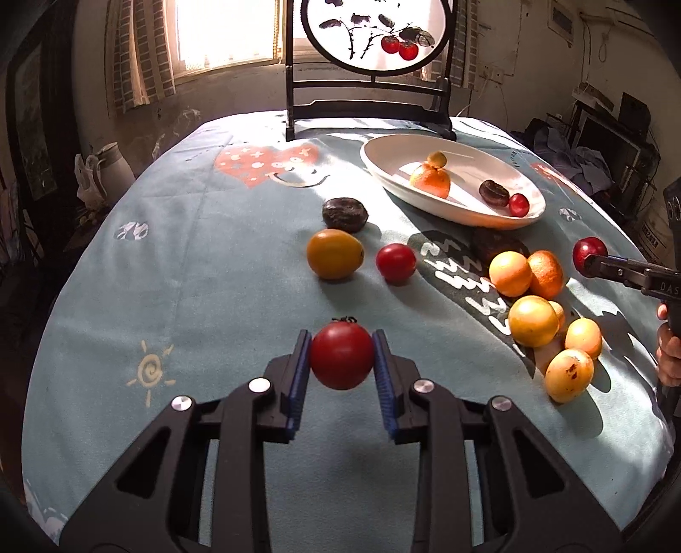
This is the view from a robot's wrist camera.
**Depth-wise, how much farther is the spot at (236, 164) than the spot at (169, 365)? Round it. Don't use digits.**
Seven inches

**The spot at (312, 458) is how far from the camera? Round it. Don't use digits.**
Four inches

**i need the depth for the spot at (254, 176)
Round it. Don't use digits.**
Twelve inches

